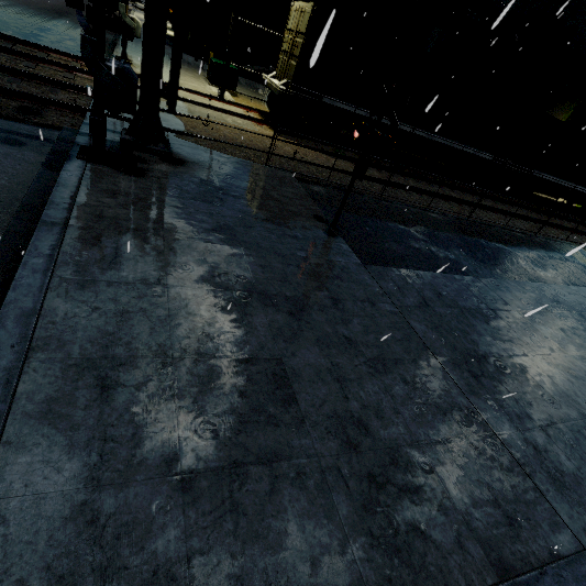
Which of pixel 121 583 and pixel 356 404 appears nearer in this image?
pixel 121 583

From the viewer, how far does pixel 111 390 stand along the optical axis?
307cm

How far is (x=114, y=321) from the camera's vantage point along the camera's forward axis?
3732 mm

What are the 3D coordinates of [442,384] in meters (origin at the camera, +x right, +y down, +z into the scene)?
(2.02, 1.24, 4.76)

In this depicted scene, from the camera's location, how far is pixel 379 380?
4.39 m

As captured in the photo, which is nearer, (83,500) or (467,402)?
(83,500)

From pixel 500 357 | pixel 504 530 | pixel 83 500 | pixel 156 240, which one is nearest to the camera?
pixel 83 500

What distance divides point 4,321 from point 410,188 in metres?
13.1

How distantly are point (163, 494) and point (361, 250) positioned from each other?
7.19 metres

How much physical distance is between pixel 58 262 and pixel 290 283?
10.2 ft

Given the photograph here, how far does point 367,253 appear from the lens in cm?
869

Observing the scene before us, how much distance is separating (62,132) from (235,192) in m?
4.10

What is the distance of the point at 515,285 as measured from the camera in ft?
29.5

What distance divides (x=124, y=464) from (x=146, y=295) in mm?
2140

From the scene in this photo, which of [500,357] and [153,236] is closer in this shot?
[153,236]

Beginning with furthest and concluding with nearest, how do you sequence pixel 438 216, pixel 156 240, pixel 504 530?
pixel 438 216, pixel 156 240, pixel 504 530

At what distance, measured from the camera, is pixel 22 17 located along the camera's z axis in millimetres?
18109

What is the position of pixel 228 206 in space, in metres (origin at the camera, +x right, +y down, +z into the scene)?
(-1.32, -1.73, 7.16)

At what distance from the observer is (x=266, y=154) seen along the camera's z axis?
35.7ft

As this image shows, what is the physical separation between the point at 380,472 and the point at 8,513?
2.95m

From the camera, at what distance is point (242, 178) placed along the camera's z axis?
344 inches

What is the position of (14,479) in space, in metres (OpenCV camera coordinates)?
(-1.92, 1.29, 2.29)

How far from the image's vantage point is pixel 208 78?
19.0 m
